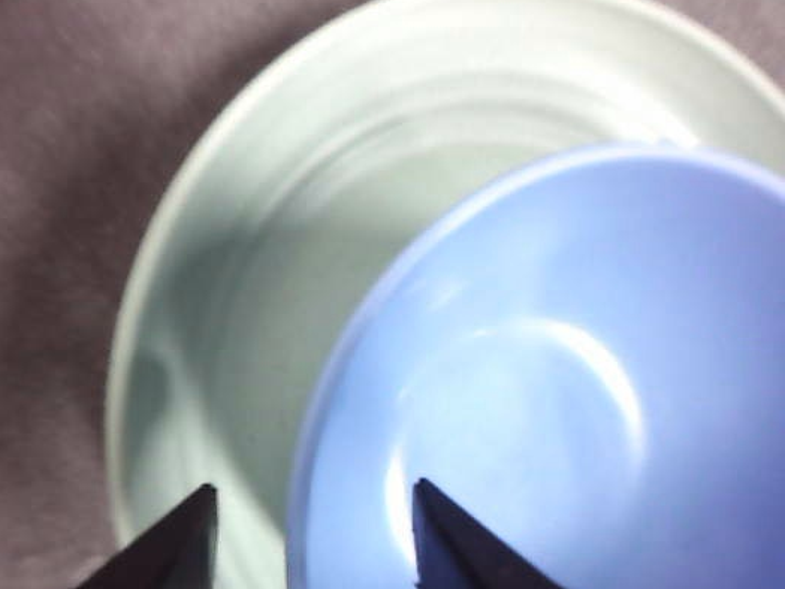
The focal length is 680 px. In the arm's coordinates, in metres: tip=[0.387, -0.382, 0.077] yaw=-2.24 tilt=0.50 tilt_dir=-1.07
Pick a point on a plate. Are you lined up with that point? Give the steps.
Plate: at (444, 84)
Spot straight below the gripper: (312, 495)
Error right in the image ≈ 0.038 m
Error up in the image ≈ 0.096 m
Image right, in the arm's axes = (cos(yaw), sin(yaw)) = (cos(-2.24), sin(-2.24)) = (-0.620, -0.784)
Image up, in the arm's axes = (-sin(yaw), cos(yaw)) = (0.784, -0.620)
Move = error right · image right + error up · image up = 0.038 · (-0.620, -0.784) + 0.096 · (0.784, -0.620) = (0.052, -0.089) m
New position = tip + move = (0.387, -0.382) + (0.052, -0.089) = (0.439, -0.471) m
Distance to move = √(0.052² + (-0.089)²) = 0.103 m
Lined up (within 0.02 m)? 0.103 ≥ 0.02, so no
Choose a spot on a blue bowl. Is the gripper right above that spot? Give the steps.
Blue bowl: at (567, 359)
Spot straight below the gripper: (312, 495)
Error right in the image ≈ 0.075 m
Error up in the image ≈ 0.030 m
Image right, in the arm's axes = (cos(yaw), sin(yaw)) = (cos(-2.24), sin(-2.24)) = (-0.620, -0.784)
Image up, in the arm's axes = (-sin(yaw), cos(yaw)) = (0.784, -0.620)
Move = error right · image right + error up · image up = 0.075 · (-0.620, -0.784) + 0.030 · (0.784, -0.620) = (-0.023, -0.077) m
New position = tip + move = (0.387, -0.382) + (-0.023, -0.077) = (0.364, -0.459) m
Distance to move = √((-0.023)² + (-0.077)²) = 0.080 m
Lined up (within 0.02 m)? 0.080 ≥ 0.02, so no
